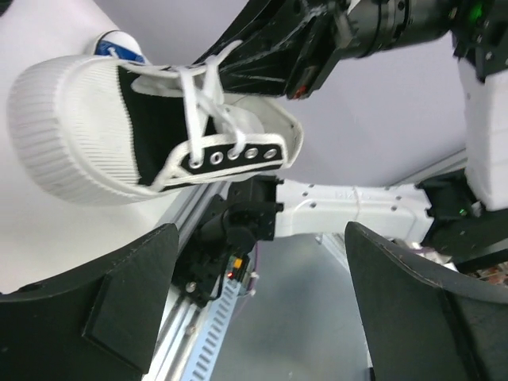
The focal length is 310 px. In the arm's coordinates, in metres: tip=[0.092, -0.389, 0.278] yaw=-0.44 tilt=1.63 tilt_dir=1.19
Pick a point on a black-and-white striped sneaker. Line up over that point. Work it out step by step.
Black-and-white striped sneaker: at (109, 131)
Going straight down, the gripper lands at: (57, 352)
Error right in the image ~ -0.074 m, ignoring height (the point only appears right of the landing spot because of the viewpoint)
Error up in the image ~ 0.047 m
Image right, in the arm's axes = (cos(yaw), sin(yaw)) = (cos(-0.44), sin(-0.44)) = (0.905, -0.426)
Image up, in the arm's axes = (-sin(yaw), cos(yaw)) = (0.426, 0.905)
Move = error right * image right + error up * image up = -0.074 * (0.905, -0.426) + 0.047 * (0.426, 0.905) = (-0.047, 0.074) m
New position = tip + move = (0.092, -0.389) + (-0.047, 0.074) = (0.045, -0.315) m
Distance to move = sqrt((-0.047)**2 + 0.074**2) = 0.088 m
Lined up before the move (within 0.02 m)? 0.088 >= 0.02, so no
